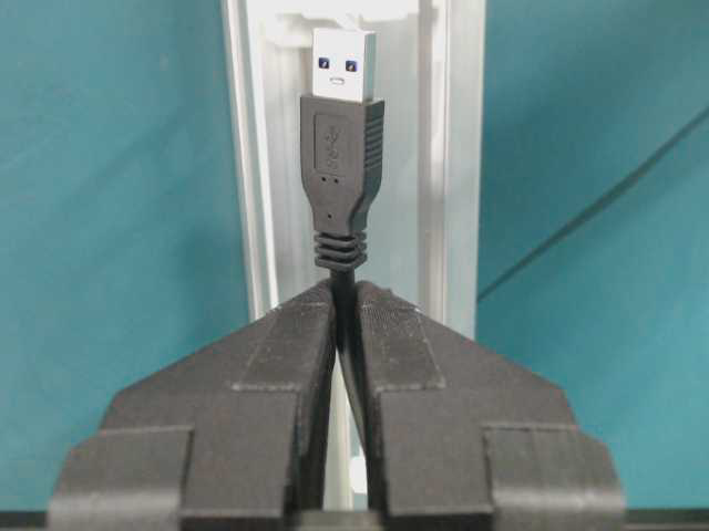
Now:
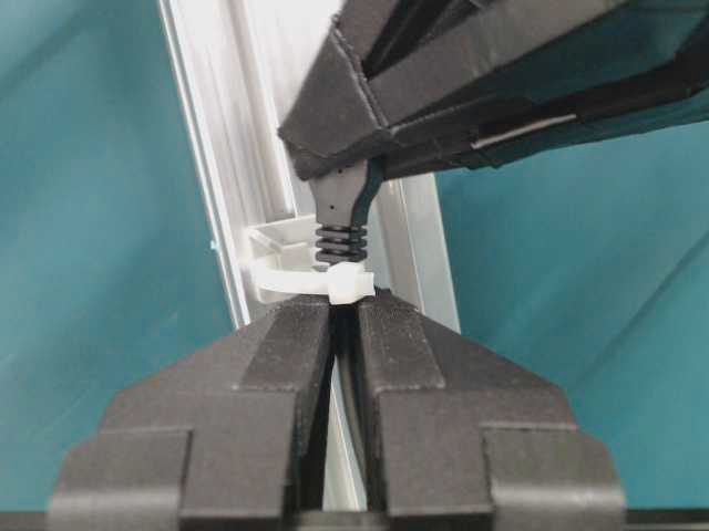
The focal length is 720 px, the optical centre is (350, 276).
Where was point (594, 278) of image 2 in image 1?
[620, 132]
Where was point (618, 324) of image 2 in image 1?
[632, 186]
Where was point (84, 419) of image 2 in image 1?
[66, 176]
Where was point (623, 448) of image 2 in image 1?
[607, 314]
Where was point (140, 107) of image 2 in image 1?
out of view
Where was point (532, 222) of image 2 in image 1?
[573, 57]
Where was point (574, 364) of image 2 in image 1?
[581, 219]
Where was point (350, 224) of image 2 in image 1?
moved
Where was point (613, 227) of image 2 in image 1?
[651, 81]
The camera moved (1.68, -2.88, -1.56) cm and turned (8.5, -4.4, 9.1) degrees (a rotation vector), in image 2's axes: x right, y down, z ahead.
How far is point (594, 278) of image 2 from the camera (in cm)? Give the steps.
Same point in image 1: (620, 132)
Lens distortion: small
With the camera's turn undone = (620, 132) rotated by (-8.5, 4.4, -9.1) degrees = (660, 192)
Parallax in y = 192 - 278 = -86 px
Pixels from centre = 192 - 276 = -84 px
Depth = (focal length * move down - pixels from centre * move ahead) / parallax = (720 * (-2.88) - (-84) * (-1.56)) / (-86) = (-2073.6 - 131.04) / (-86) = -2204.64 / (-86) = 25.6 cm
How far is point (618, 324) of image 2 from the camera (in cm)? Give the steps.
Same point in image 1: (632, 186)
Lens distortion: small
With the camera's turn undone = (632, 186) rotated by (-8.5, 4.4, -9.1) degrees = (684, 243)
Parallax in y = 243 - 324 = -81 px
Pixels from centre = 243 - 276 = -33 px
Depth = (focal length * move down - pixels from centre * move ahead) / parallax = (720 * (-2.88) - (-33) * (-1.56)) / (-81) = (-2073.6 - 51.48) / (-81) = -2125.08 / (-81) = 26.2 cm
